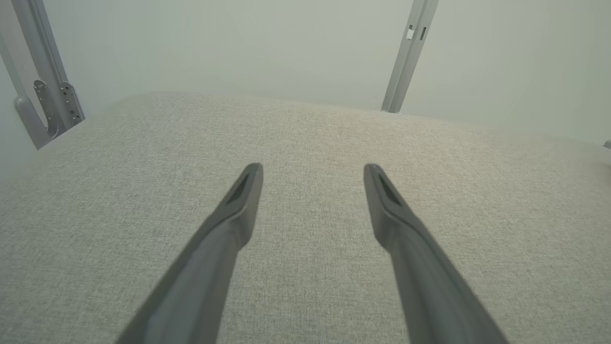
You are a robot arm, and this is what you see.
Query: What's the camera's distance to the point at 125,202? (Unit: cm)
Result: Measured from the camera, the point at 125,202 is 21.8cm away.
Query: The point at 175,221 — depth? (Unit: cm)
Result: The depth of the point at 175,221 is 20.9cm.
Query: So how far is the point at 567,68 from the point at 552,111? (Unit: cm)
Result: distance from the point at 567,68 to the point at 552,111 is roughly 14.9cm
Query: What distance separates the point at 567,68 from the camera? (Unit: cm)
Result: Measured from the camera, the point at 567,68 is 75.8cm away.
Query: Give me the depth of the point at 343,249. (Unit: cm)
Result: The camera sees the point at 343,249 at a depth of 20.9cm.
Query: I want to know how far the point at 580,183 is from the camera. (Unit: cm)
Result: The point at 580,183 lies at roughly 32.7cm from the camera.
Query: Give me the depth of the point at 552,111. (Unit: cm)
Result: The point at 552,111 sits 84.1cm from the camera.
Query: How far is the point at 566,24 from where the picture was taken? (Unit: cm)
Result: The distance from the camera to the point at 566,24 comes out to 68.2cm.
